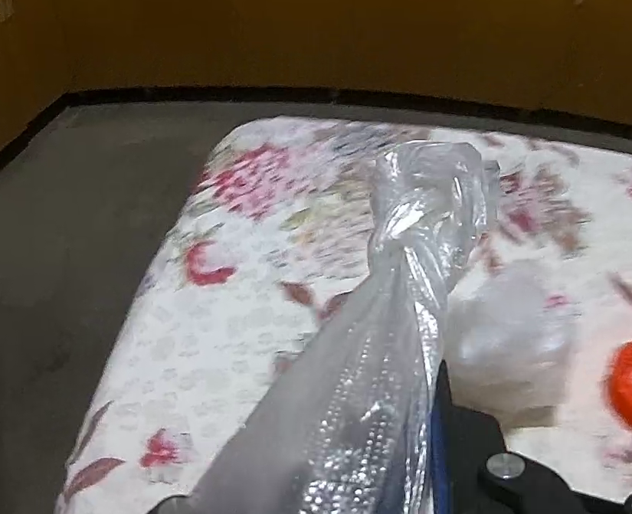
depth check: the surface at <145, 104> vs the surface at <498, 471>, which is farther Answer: The surface at <145, 104>
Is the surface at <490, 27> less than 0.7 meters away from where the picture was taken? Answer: No
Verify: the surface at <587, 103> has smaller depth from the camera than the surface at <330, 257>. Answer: No
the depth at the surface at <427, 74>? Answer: Approx. 1.49 meters
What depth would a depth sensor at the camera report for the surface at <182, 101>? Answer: Approx. 1.69 meters
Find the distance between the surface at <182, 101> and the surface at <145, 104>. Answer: Approx. 0.15 meters
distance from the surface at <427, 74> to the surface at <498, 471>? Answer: Approx. 1.60 meters
